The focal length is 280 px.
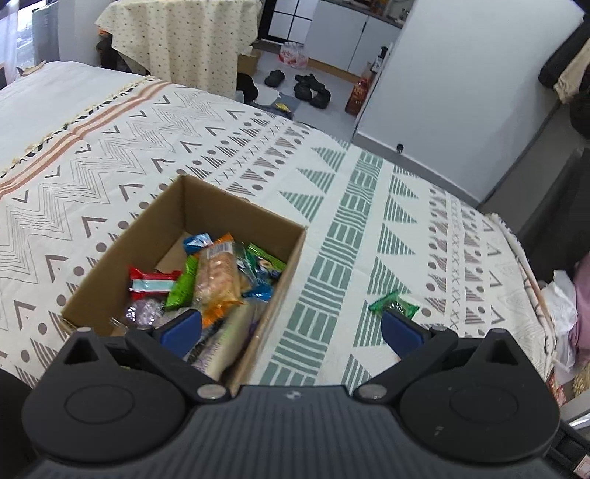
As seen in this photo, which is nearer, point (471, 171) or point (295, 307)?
point (295, 307)

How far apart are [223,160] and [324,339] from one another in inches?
13.76

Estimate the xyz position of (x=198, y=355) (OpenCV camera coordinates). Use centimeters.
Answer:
(-7.6, 8.9, 20.0)

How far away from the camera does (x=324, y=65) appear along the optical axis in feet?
7.240

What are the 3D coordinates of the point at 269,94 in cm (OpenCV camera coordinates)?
(-15.8, -101.0, 163.5)

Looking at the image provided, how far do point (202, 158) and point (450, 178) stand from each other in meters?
1.504

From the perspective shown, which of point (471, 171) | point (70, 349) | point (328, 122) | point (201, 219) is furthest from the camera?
point (328, 122)

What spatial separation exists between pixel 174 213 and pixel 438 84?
1.424 meters

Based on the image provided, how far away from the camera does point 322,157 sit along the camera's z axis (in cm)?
53.4

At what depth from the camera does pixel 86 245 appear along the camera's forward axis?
287mm

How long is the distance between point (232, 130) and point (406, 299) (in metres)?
0.466

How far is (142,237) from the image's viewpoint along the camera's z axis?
0.804ft

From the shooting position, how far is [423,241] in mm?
452

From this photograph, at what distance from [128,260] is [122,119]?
44.5 centimetres

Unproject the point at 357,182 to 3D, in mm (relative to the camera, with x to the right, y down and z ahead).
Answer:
(125, -121, 511)

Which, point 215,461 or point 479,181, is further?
point 479,181

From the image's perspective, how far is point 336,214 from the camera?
0.444m

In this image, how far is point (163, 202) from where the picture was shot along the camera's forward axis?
26.0cm

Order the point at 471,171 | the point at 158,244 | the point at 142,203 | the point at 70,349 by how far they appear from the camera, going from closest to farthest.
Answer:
the point at 70,349 < the point at 158,244 < the point at 142,203 < the point at 471,171

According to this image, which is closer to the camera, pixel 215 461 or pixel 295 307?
pixel 215 461

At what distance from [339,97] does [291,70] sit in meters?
0.551

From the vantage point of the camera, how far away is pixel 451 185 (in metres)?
1.430

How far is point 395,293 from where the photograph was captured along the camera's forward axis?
0.351m
